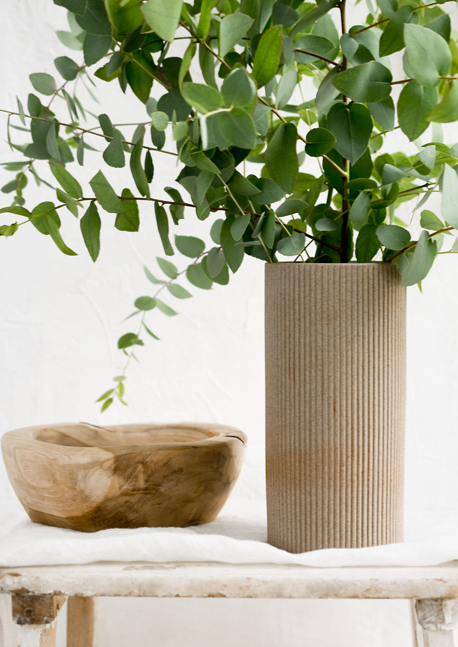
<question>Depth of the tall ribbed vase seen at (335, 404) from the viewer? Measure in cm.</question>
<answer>80.4</answer>
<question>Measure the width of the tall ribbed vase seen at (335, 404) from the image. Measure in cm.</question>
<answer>11.8</answer>
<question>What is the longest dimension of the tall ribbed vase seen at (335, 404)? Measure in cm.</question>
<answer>24.5</answer>
